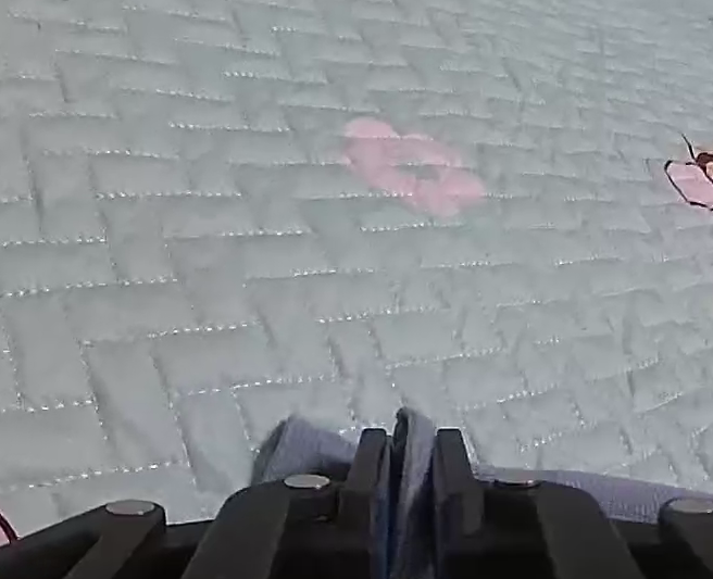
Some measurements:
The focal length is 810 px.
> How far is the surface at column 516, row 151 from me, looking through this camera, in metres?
About 0.326 metres from the camera.
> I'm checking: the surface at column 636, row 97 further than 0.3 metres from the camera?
yep
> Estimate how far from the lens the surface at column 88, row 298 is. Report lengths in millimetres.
Its depth is about 182 millimetres.
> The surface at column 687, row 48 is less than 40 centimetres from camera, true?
nope
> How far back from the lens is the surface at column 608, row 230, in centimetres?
The depth is 32.0 centimetres.
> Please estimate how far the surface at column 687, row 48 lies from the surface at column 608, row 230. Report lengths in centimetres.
Straight line: 33.3 centimetres.
